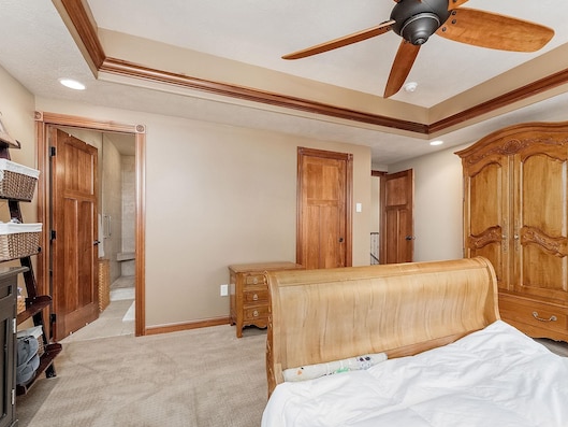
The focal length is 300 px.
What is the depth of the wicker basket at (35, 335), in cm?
210.1
